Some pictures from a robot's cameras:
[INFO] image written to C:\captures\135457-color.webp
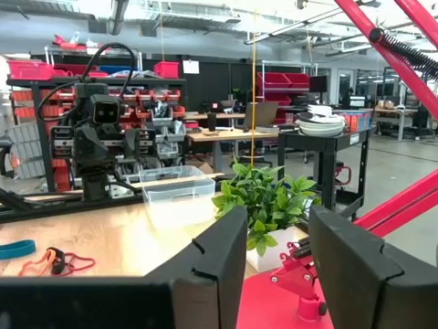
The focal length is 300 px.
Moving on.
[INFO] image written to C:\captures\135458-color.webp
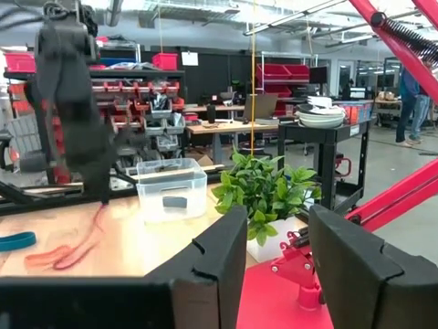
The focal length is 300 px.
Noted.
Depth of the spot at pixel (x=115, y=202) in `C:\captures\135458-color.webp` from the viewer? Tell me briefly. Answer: Depth: 26.9 in.
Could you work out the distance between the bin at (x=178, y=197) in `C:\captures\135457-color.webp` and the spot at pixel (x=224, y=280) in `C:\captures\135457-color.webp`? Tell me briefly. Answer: Straight line: 21.0 in.
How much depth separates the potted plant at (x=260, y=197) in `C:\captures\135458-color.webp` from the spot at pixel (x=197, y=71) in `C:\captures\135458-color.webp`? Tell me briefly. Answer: Approximately 160.8 in.
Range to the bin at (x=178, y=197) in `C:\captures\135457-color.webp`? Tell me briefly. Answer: Approximately 23.2 in.
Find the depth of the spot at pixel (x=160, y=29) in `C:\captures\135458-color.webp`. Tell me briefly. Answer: Around 188.9 in.
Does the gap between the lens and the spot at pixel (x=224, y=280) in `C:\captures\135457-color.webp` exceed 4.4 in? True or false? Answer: false
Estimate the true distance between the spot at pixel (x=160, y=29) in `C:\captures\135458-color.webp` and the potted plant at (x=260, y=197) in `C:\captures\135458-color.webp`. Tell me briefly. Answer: About 197.5 in, straight-line.
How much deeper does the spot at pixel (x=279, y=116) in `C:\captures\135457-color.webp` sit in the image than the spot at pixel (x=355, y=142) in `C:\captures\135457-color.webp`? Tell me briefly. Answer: Estimated 39.7 in.
